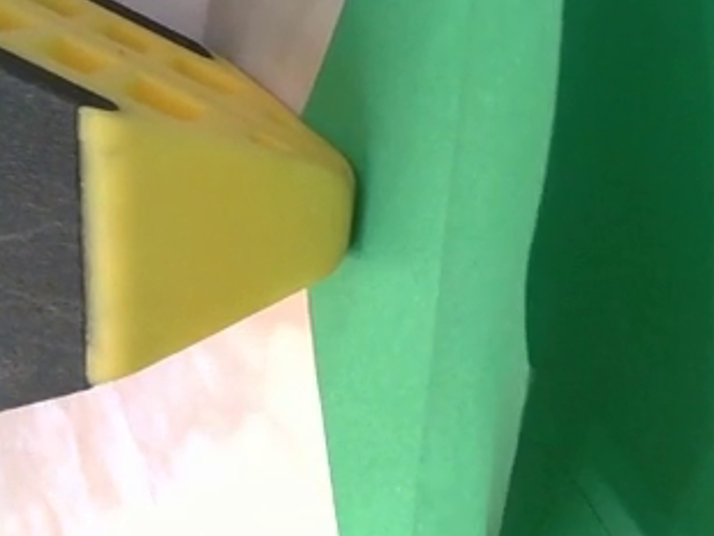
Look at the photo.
the spot at [158, 93] depth: 122 millimetres
deeper object, the spot at [645, 472] vs the spot at [209, 54]: The spot at [209, 54]
the spot at [123, 502] depth estimate: 212 millimetres
the spot at [299, 54] distance from lens: 145 millimetres
depth reading for the spot at [42, 470]: 249 millimetres
point-to-point distance the spot at [627, 354]–the spot at [42, 470]: 190 millimetres
